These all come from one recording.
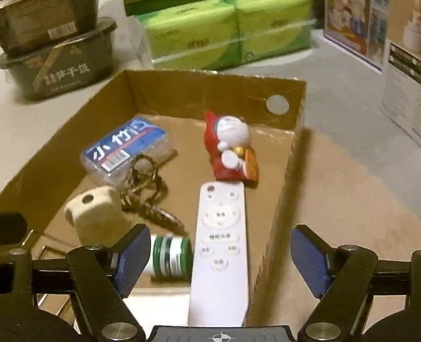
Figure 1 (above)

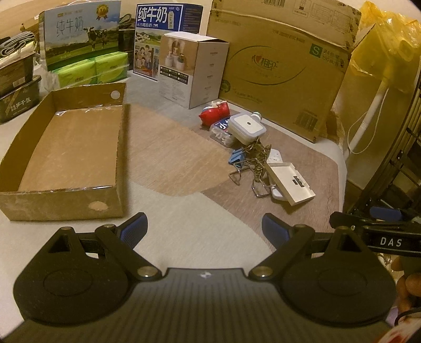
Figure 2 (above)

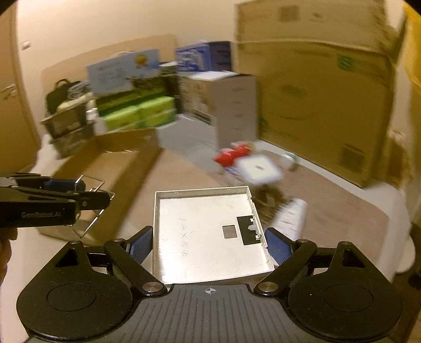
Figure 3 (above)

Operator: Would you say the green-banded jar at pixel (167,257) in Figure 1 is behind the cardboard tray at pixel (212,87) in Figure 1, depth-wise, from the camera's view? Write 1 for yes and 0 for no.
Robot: 0
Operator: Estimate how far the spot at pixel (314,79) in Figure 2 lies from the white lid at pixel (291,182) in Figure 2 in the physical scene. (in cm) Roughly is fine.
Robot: 27 cm.
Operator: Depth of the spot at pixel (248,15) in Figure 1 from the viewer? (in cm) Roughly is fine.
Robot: 45 cm.
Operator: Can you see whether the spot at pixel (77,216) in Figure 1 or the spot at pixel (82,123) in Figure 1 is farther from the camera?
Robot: The spot at pixel (82,123) in Figure 1.
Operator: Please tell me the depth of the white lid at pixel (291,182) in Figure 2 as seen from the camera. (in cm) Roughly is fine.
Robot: 33 cm.
